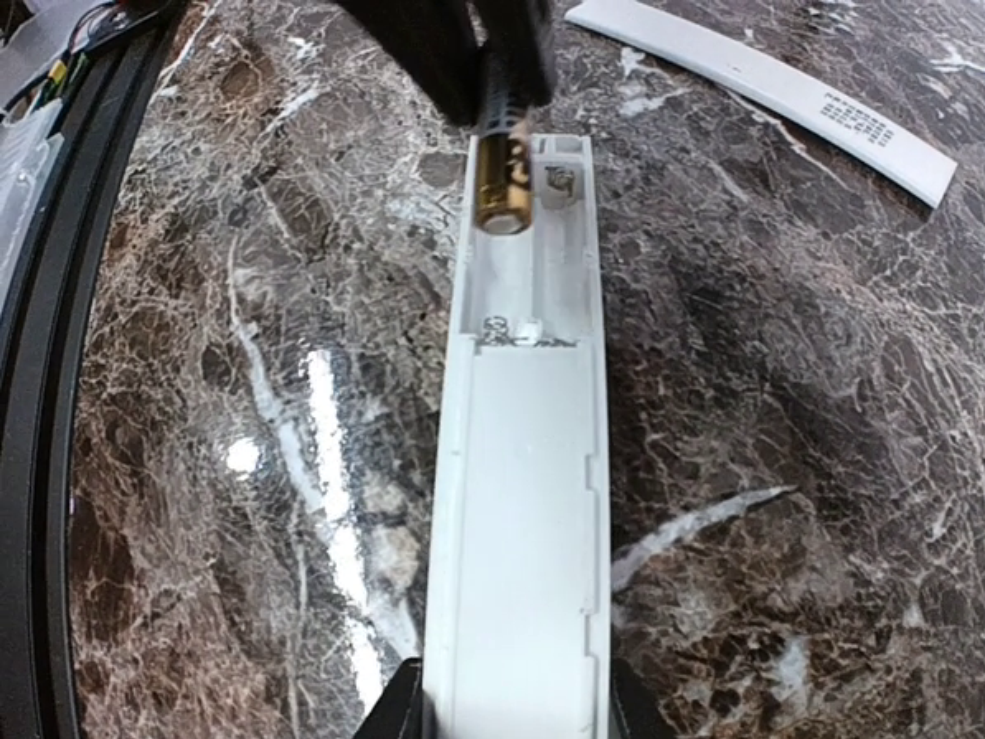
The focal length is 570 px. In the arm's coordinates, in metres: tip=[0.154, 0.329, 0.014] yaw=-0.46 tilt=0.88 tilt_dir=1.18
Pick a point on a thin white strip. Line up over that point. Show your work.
Thin white strip: pixel (720, 58)
Where the gripper would land: (514, 684)
Error right in the image ≈ 0.074 m
Error up in the image ≈ 0.183 m
Image right, in the arm's axes = (cos(yaw), sin(yaw)) = (cos(-0.46), sin(-0.46)) = (0.896, -0.444)
Image up, in the arm's axes = (-sin(yaw), cos(yaw)) = (0.444, 0.896)
Move = error right · image right + error up · image up = 0.074 · (0.896, -0.444) + 0.183 · (0.444, 0.896) = (0.148, 0.131) m
Goal = tip + move = (0.154, 0.329) + (0.148, 0.131) = (0.302, 0.460) m
Distance to move = √(0.148² + 0.131²) = 0.198 m
Lined up already (within 0.02 m)? 0.198 ≥ 0.02, so no
